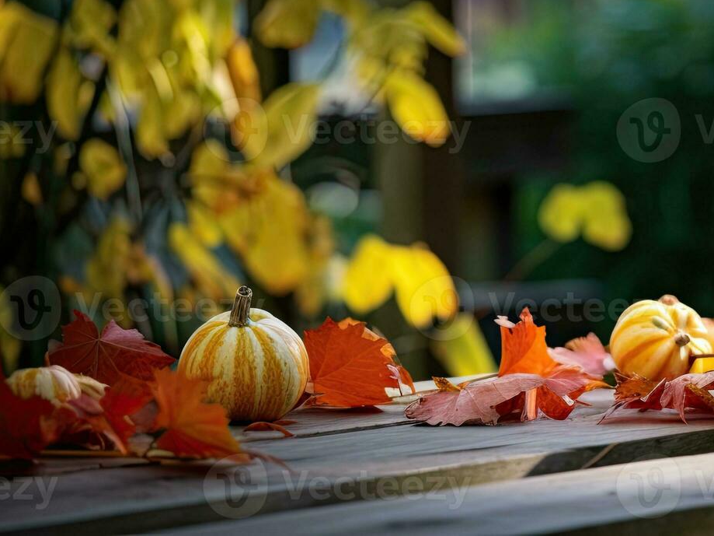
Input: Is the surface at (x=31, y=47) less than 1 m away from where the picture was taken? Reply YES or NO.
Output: NO
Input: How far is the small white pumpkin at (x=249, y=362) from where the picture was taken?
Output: 1.16 m
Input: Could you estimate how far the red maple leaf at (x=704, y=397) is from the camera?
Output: 1.19 m
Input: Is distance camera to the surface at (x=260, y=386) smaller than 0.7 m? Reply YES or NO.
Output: NO
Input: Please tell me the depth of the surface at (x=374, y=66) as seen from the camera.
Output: 1.79 m
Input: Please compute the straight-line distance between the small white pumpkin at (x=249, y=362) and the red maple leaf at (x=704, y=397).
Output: 0.28 m
